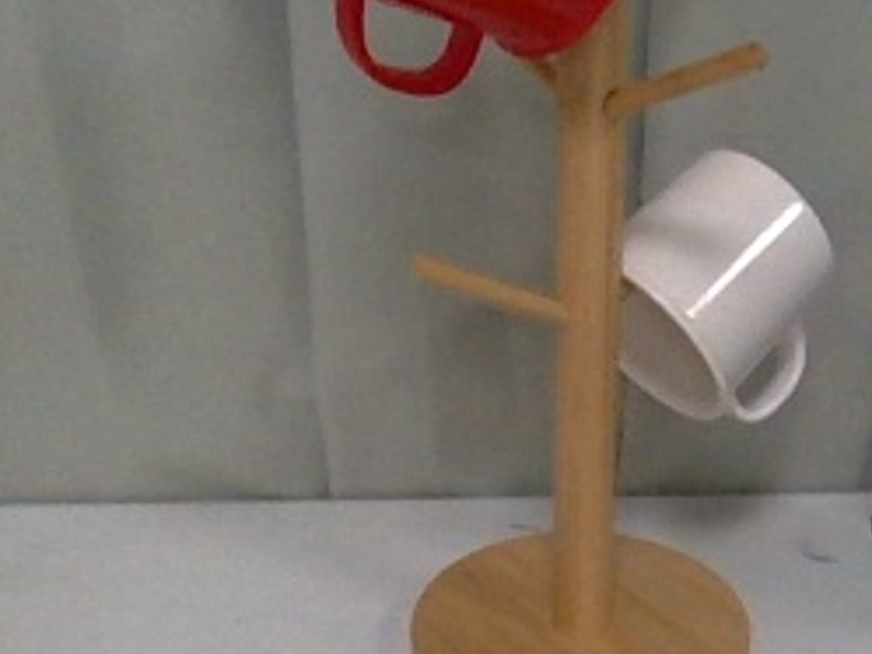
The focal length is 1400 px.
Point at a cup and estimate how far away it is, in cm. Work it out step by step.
Position in the image: (726, 257)
Edge pixels: (684, 415), (753, 158)
Apparent size = √((753 - 684)² + (415 - 158)²) = 266 px
Physical size ≈ 9.1 cm
Depth = focal length · physical size / apparent size = 1400 · 9.1 / 266 = 47.9 cm
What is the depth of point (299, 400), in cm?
56.8
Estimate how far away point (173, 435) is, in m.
0.58
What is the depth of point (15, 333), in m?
0.54
